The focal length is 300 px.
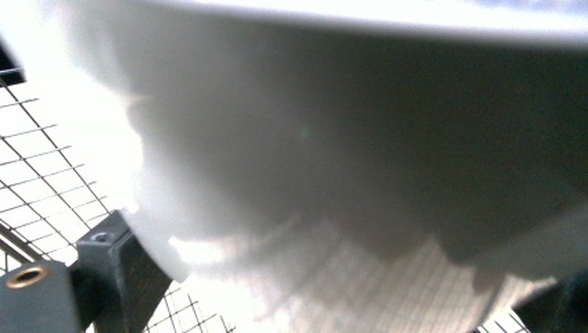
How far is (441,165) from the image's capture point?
0.155 feet

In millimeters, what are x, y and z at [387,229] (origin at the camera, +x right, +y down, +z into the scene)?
(16, 11, 52)

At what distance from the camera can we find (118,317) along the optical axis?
6.6 centimetres

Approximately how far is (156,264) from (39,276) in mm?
23

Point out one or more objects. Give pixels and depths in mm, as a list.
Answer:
- tumbler (312, 139): 46 mm

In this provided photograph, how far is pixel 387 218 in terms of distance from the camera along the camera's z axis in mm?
51

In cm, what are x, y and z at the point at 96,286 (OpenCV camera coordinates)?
(-4.3, 2.6, 6.5)

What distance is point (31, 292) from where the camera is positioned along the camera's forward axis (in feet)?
0.182

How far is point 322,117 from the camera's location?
45 mm

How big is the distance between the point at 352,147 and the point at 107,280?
5.9cm

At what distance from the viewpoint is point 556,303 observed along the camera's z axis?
65 mm

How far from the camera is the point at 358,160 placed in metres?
0.047

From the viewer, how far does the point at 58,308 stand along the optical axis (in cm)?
5.2
